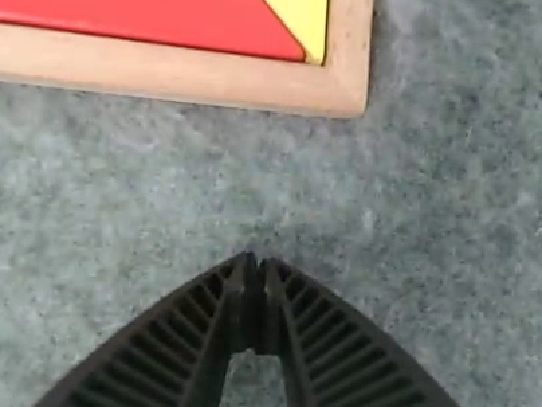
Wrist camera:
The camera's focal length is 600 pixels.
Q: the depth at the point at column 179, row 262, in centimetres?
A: 13.5 centimetres
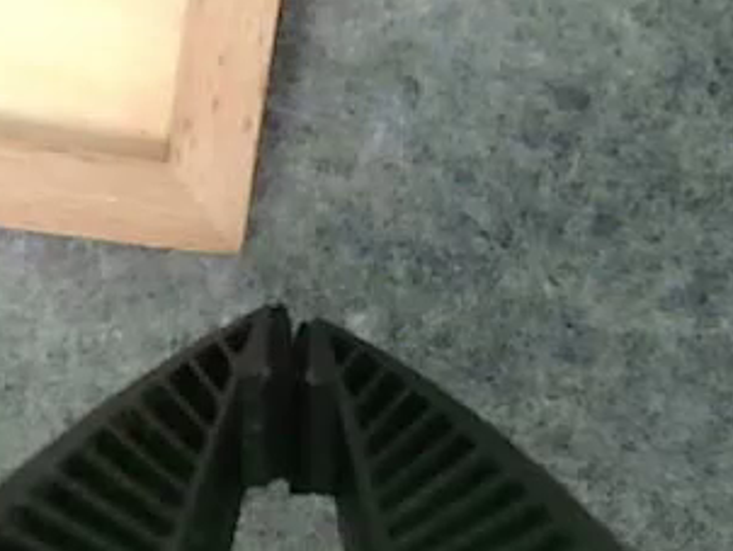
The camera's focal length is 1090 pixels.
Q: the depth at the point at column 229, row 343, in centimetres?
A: 12.2 centimetres
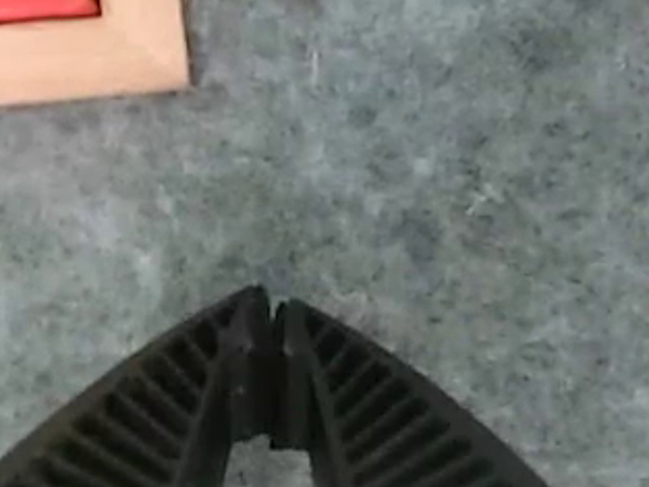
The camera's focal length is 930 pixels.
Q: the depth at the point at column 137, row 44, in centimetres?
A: 11.8 centimetres
